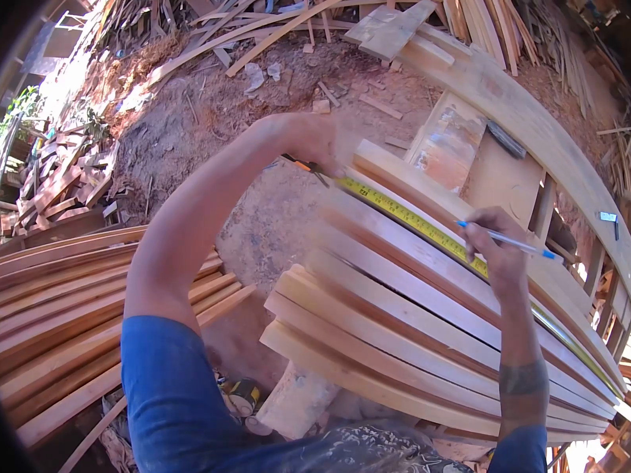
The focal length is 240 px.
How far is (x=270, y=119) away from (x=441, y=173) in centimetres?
36.2

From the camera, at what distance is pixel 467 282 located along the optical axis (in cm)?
33.9

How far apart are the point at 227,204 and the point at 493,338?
1.583ft

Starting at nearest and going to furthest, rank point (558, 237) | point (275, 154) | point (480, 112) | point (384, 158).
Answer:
point (275, 154) → point (384, 158) → point (480, 112) → point (558, 237)

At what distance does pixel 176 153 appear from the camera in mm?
1228

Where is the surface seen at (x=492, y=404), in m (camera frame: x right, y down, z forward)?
(0.365, 0.357, 0.312)

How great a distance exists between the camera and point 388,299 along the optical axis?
0.357 m

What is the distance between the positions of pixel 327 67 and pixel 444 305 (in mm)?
1494

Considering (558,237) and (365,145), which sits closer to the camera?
(365,145)

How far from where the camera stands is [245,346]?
4.186 ft

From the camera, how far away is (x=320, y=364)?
1.170 ft

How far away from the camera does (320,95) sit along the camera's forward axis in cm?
129.1

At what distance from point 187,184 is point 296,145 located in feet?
0.444

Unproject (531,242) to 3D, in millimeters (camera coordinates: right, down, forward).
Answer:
(570, 11, 455)

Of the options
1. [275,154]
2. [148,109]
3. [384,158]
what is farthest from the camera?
[148,109]

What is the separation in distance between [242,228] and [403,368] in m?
1.148

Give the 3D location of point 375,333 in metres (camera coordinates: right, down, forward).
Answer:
(0.093, 0.153, 0.354)

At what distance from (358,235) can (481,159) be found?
0.399m

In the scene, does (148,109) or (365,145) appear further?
(148,109)

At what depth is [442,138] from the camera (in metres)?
0.448

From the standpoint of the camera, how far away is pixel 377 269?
1.188 ft

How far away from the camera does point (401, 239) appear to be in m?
0.357
